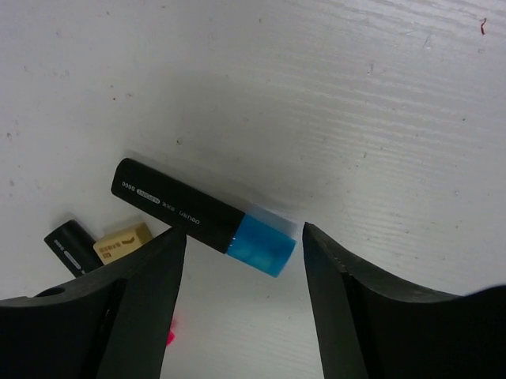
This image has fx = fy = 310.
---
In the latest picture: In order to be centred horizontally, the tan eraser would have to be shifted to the right.
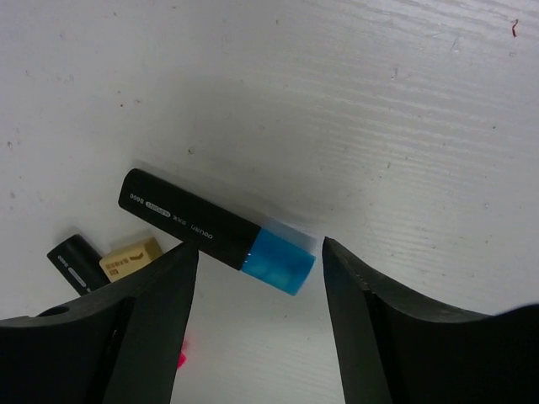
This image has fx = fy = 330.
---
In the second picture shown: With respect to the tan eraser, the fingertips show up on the right side of the frame.
